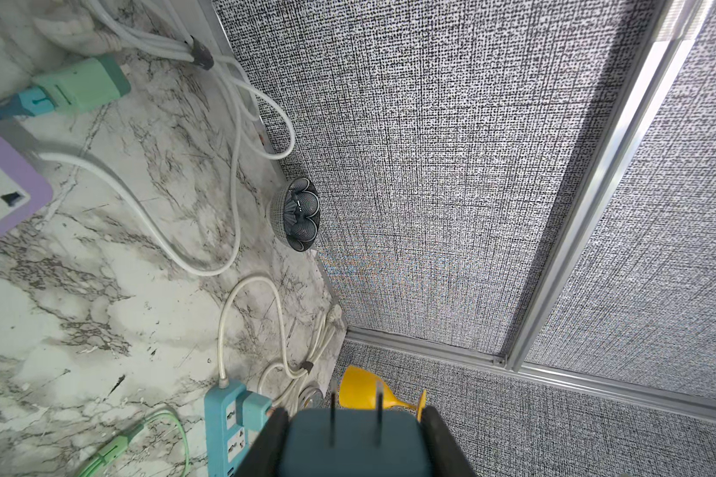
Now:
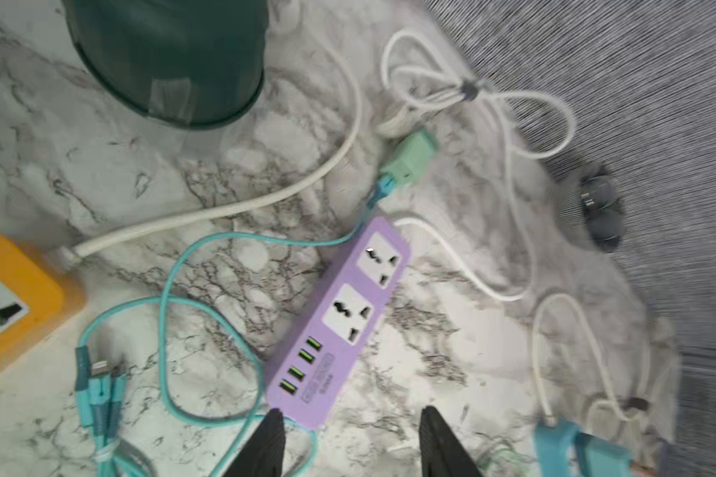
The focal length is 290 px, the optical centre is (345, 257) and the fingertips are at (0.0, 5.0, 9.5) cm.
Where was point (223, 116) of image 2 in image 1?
out of view
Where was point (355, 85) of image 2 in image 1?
out of view
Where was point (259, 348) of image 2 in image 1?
out of view
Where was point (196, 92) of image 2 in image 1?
out of view
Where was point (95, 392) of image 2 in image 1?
out of view
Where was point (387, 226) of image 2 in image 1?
[8, 151]
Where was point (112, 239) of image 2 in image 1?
out of view
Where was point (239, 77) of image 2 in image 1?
out of view
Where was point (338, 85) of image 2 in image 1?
out of view
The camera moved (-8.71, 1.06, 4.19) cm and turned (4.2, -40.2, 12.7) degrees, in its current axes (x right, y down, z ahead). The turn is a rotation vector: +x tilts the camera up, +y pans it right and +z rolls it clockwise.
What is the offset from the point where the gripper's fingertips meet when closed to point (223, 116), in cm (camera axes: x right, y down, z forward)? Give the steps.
In image 1: out of view, so can't triangulate
Depth by eye ≈ 15.6 cm
Right of the camera ≈ -6.6 cm
Down from the camera ≈ -7.1 cm
From the fingertips = (right, down, depth) − fingertips = (-6.6, -7.1, 15.6) − (0.0, 5.0, 9.5) = (-6.6, -12.1, 6.1) cm
Is that point where the fingertips would close? no
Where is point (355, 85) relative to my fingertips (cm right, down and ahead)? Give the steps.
In image 1: out of view, so can't triangulate
Depth by eye ≈ 27.3 cm
Right of the camera ≈ 0.9 cm
Down from the camera ≈ -15.2 cm
From the fingertips = (right, down, depth) − fingertips = (0.9, -15.2, 27.3) − (0.0, 5.0, 9.5) = (0.9, -20.2, 17.8) cm
Is that point where the fingertips would close? no
